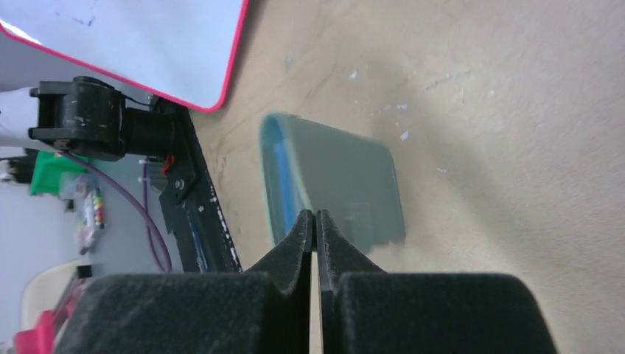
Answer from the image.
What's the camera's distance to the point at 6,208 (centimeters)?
132

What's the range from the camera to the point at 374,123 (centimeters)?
25

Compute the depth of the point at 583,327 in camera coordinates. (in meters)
0.16

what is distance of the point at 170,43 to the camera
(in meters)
0.37

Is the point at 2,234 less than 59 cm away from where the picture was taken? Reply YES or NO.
NO.

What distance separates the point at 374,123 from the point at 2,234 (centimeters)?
171

